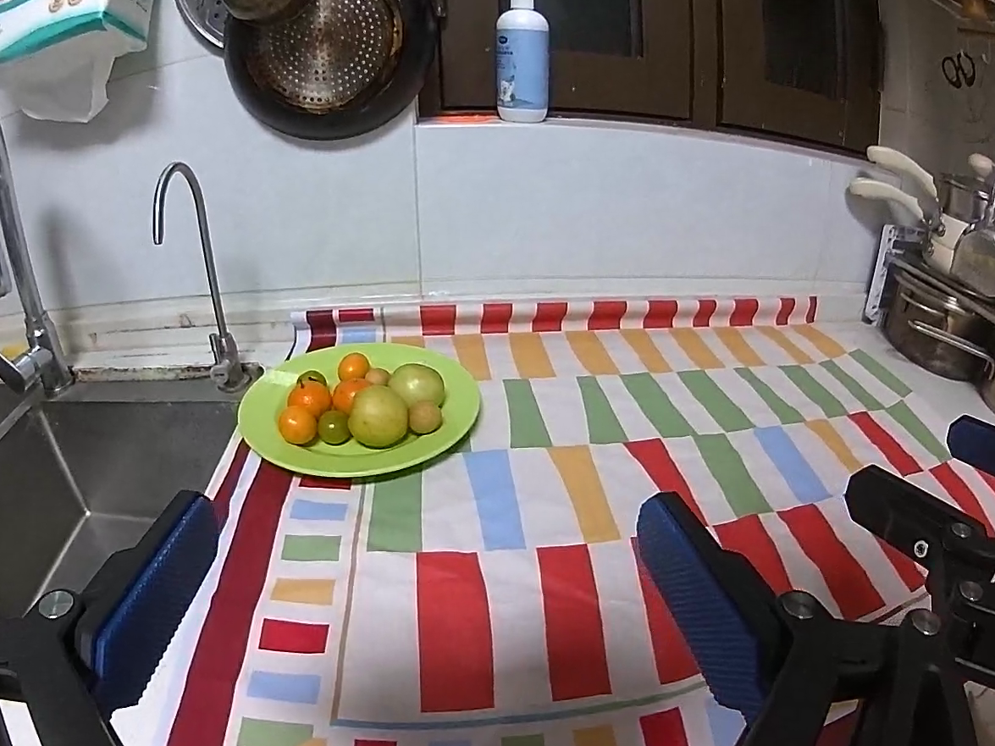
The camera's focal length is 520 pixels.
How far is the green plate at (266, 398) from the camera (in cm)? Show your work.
Real size ≈ 21.8 cm
Edges: (238, 421), (479, 398)
Size in the image = √((479 − 238)² + (421 − 398)²) = 242 px
Depth = focal length × real size ÷ size in the image = 520 × 21.8 ÷ 242 = 46.8 cm
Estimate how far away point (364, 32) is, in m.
0.45
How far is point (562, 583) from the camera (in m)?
0.30
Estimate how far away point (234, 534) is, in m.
0.34
